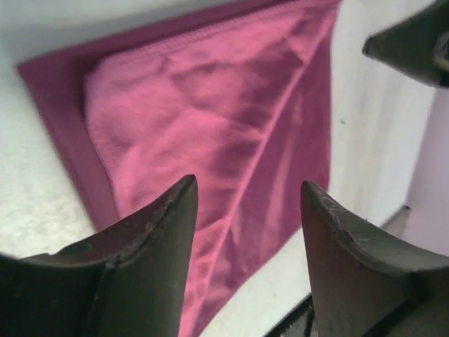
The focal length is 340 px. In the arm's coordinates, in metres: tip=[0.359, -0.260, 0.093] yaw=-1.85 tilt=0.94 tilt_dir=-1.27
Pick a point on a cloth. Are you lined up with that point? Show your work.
Cloth: at (203, 86)
Spot straight below the gripper: (150, 143)
Gap right in the image ≈ 0.043 m
Gap up in the image ≈ 0.025 m
Image right, in the arm's axes = (cos(yaw), sin(yaw)) = (cos(-1.85), sin(-1.85)) = (-0.276, -0.961)
Image up, in the arm's axes = (-sin(yaw), cos(yaw)) = (0.961, -0.276)
Move = gap right · image right + gap up · image up = 0.043 · (-0.276, -0.961) + 0.025 · (0.961, -0.276) = (0.012, -0.048) m
New position = tip + move = (0.359, -0.260) + (0.012, -0.048) = (0.371, -0.308) m
Length of the move = √(0.012² + (-0.048)²) = 0.049 m
Lined up (within 0.02 m)? 0.049 ≥ 0.02, so no
